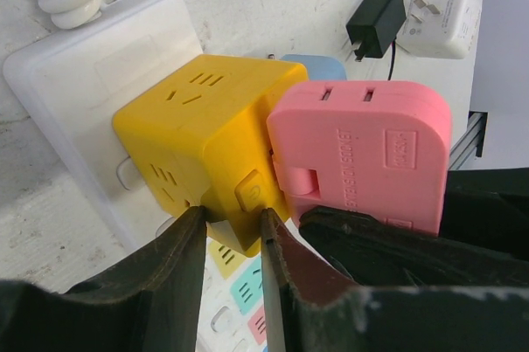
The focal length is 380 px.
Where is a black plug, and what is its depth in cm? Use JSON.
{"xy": [379, 17], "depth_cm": 30.0}
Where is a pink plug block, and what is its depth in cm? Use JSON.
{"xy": [361, 133], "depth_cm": 11.0}
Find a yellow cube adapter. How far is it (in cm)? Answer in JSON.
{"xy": [191, 127], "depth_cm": 12.7}
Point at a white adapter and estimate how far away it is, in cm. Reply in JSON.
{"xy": [438, 32], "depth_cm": 34.3}
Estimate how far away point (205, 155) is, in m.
0.120
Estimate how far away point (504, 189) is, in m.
0.129
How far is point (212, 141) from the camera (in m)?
0.121
